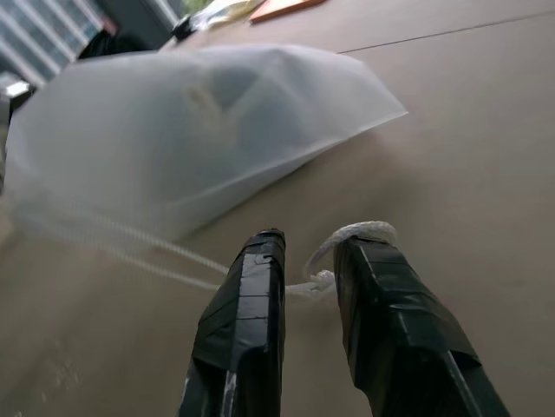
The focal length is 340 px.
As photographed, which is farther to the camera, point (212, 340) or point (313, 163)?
point (313, 163)

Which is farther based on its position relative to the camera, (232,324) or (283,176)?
(283,176)

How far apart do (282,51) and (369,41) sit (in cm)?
15.6

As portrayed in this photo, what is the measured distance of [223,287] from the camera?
0.226 feet

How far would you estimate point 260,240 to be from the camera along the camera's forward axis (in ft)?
0.27

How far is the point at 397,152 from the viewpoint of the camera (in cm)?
18.6

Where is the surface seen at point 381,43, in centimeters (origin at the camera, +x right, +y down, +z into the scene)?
(9.2, -14.3, 28.6)

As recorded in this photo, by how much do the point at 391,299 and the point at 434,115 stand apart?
0.531ft

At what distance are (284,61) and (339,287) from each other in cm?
13.9

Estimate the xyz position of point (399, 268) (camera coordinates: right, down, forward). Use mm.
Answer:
(26, 11, 69)

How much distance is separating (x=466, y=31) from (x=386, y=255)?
0.23 m

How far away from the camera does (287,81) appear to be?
18.3 cm

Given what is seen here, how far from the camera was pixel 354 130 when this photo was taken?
166mm

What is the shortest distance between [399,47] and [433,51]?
0.04 metres

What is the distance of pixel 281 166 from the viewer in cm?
18.2

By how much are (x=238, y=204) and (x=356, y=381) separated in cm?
14.4

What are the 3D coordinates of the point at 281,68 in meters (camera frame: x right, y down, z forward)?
(0.005, -0.078, 0.184)

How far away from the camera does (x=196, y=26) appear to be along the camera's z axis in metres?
0.79

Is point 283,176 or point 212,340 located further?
point 283,176

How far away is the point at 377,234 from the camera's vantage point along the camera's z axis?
9.2 centimetres

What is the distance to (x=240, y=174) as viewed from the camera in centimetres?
19.7
